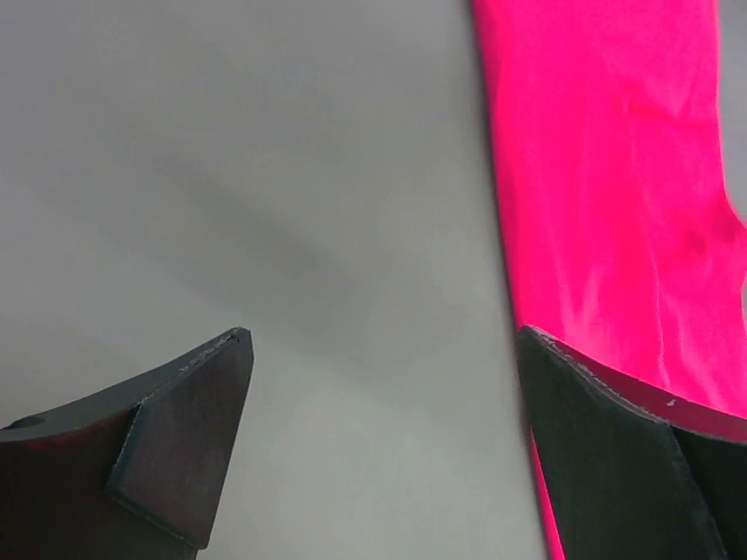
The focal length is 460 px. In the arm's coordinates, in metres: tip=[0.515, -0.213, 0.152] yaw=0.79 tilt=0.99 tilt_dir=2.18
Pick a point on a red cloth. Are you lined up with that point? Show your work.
Red cloth: pixel (626, 236)
Where the gripper would land, going straight down: (329, 332)
Gap right in the image ~ 0.215 m
Gap up in the image ~ 0.068 m
Image right, in the arm's axes = (cos(yaw), sin(yaw)) = (cos(0.79), sin(0.79)) = (0.704, 0.710)
Image up, in the arm's axes = (-sin(yaw), cos(yaw)) = (-0.710, 0.704)
Move = gap right * image right + gap up * image up = 0.215 * (0.704, 0.710) + 0.068 * (-0.710, 0.704) = (0.103, 0.201) m
Goal = tip + move = (0.515, -0.213) + (0.103, 0.201) = (0.618, -0.012) m
Length of the move = sqrt(0.103**2 + 0.201**2) = 0.226 m
Lined up (within 0.02 m)? 0.226 >= 0.02, so no
